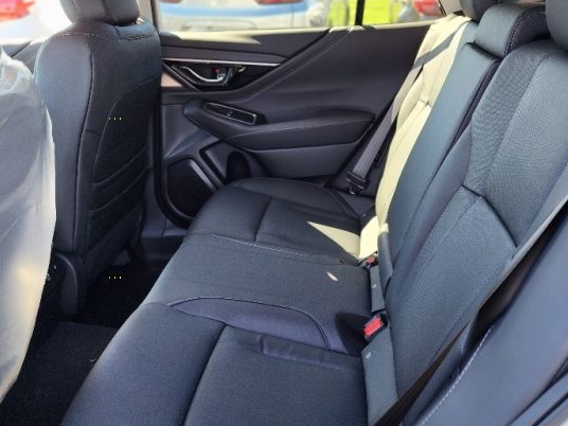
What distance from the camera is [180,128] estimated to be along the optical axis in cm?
274

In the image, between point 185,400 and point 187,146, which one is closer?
point 185,400

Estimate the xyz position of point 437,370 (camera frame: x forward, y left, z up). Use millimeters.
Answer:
(1052, -200, -206)

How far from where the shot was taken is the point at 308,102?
2789 mm

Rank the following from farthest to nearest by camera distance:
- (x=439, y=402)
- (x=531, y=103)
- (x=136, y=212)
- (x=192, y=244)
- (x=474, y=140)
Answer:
(x=136, y=212)
(x=192, y=244)
(x=474, y=140)
(x=531, y=103)
(x=439, y=402)

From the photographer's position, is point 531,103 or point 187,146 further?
point 187,146

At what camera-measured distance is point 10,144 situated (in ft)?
4.32

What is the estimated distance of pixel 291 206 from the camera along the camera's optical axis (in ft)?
7.81

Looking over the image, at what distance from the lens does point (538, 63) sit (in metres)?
1.34

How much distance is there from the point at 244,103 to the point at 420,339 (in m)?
1.62

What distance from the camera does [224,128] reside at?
2739 mm

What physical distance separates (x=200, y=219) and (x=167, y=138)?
64 cm

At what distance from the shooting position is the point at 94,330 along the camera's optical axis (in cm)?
227

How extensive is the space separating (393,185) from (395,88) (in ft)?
2.63

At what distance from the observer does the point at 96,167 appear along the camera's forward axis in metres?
2.05

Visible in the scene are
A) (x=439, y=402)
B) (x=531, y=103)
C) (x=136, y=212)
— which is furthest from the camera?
(x=136, y=212)

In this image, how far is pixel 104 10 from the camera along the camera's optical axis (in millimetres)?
2061

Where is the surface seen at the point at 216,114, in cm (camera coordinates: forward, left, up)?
(274, 22, 33)

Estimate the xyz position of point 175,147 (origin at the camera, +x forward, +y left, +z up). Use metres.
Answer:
(2.73, 0.36, 0.22)

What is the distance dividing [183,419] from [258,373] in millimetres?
182

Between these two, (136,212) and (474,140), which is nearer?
(474,140)

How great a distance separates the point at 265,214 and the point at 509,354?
1.41 meters

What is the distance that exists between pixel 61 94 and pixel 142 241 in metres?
0.85
